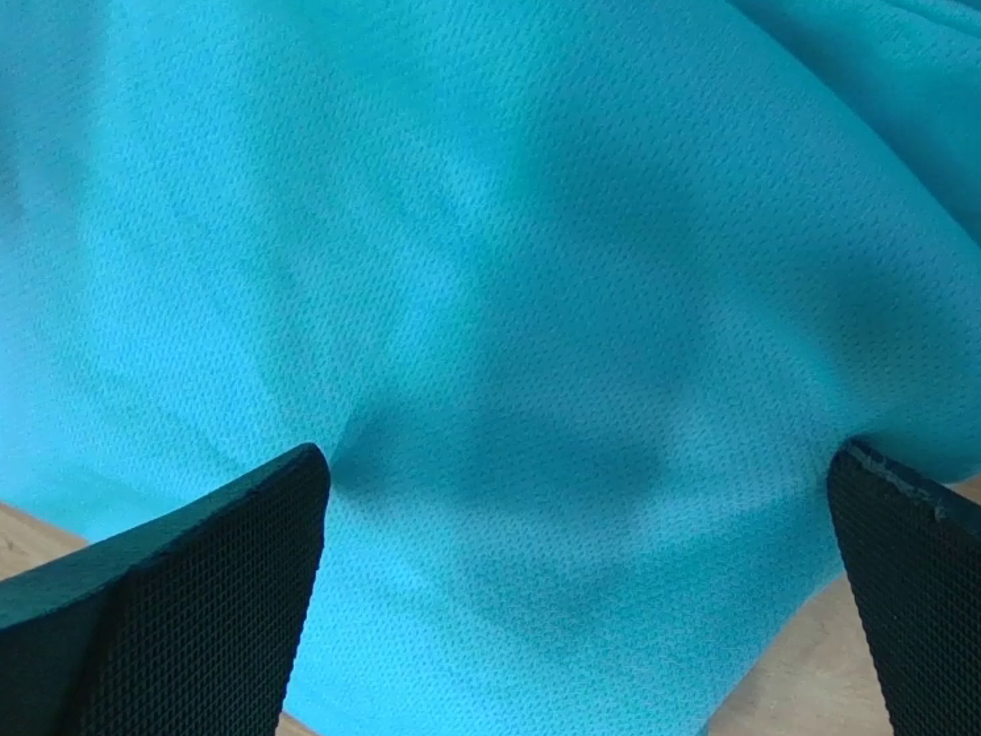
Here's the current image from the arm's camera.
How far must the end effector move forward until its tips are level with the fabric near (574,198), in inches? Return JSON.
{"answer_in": 0.8}
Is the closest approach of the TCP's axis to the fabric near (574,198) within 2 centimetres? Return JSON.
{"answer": false}
